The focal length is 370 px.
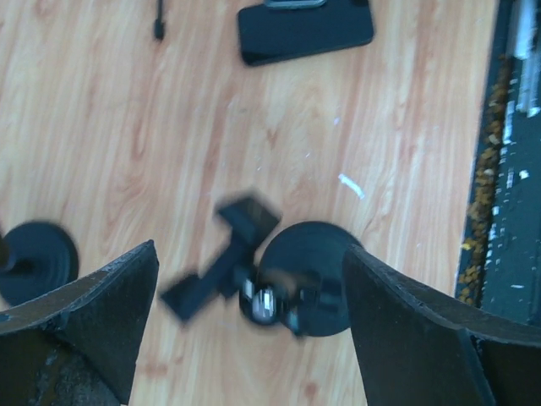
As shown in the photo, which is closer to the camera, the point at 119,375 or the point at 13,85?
the point at 119,375

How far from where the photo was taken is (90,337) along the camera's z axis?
3.32 inches

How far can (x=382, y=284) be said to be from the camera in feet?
0.346

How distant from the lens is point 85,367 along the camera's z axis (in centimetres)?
8.2

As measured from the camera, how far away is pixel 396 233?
36.8 centimetres

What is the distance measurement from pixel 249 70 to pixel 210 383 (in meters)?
0.345

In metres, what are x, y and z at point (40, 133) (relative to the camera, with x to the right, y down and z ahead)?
(-0.297, -0.090, 0.455)

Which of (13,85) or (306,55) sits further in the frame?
(13,85)

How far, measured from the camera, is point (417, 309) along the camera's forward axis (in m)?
0.086

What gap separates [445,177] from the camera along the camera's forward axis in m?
0.368

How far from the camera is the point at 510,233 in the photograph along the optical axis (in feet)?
1.154

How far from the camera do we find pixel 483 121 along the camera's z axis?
0.370 metres

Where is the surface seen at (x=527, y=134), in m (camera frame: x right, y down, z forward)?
(0.246, -0.066, 0.361)

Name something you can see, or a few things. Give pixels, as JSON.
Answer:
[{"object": "blurred clamp", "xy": [224, 262]}]

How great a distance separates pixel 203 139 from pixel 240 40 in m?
0.121

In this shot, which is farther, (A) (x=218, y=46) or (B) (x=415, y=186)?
(A) (x=218, y=46)

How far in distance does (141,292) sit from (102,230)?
0.335 meters

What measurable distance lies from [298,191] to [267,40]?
174mm
